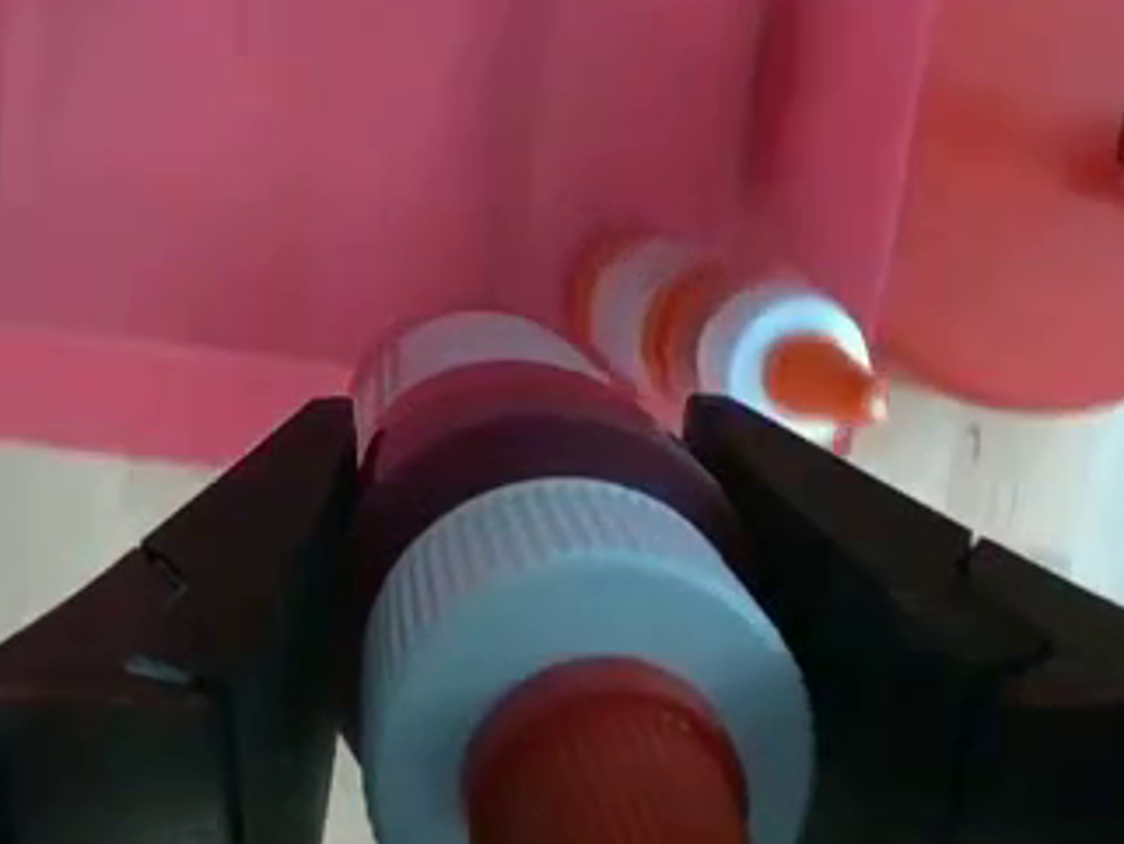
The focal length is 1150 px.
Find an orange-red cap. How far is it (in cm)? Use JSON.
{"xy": [600, 761], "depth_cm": 6.1}
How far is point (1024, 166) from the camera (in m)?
0.280
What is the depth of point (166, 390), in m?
0.278
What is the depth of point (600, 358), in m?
0.268
